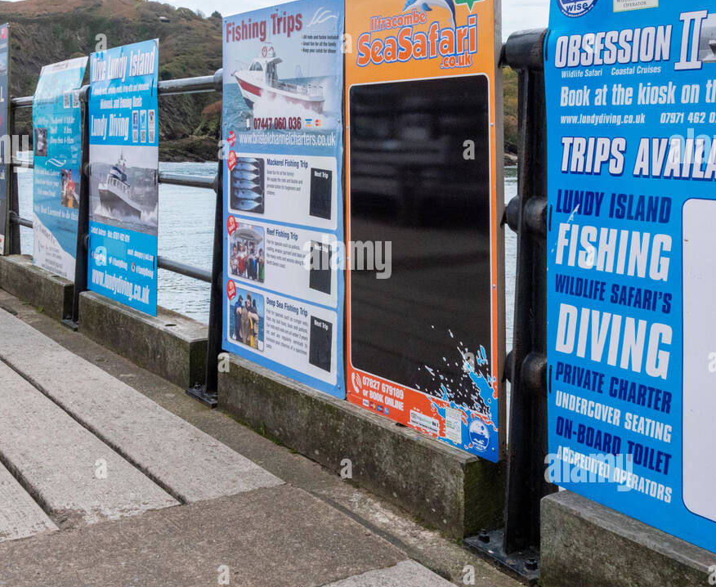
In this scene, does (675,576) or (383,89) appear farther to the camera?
(383,89)

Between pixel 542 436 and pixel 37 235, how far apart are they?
4.59 meters

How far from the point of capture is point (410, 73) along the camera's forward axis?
2.83 m

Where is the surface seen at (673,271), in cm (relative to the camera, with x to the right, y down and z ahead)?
(70, -5, 211)

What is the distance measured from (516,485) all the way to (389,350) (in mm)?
646

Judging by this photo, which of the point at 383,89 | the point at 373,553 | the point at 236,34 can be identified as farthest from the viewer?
the point at 236,34

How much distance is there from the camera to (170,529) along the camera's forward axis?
2630 millimetres

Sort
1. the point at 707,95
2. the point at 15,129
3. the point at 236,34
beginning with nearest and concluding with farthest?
1. the point at 707,95
2. the point at 236,34
3. the point at 15,129

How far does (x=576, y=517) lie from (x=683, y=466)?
315mm

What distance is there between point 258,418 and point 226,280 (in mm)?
640

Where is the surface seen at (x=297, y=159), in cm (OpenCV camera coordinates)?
(-22, -49, 343)

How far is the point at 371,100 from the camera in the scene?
301 centimetres

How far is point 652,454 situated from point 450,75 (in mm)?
1174

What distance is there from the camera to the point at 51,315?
19.2 feet

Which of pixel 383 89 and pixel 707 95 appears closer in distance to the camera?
pixel 707 95

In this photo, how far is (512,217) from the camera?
8.42 ft

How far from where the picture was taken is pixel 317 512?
275cm

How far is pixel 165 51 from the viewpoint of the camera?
19.5 ft

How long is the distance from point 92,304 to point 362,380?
257 centimetres

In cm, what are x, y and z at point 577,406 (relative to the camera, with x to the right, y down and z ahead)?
(55, 29, 239)

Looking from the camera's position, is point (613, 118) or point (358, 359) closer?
point (613, 118)

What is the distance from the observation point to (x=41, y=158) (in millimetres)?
6131

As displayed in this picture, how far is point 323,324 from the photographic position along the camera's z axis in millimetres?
3356
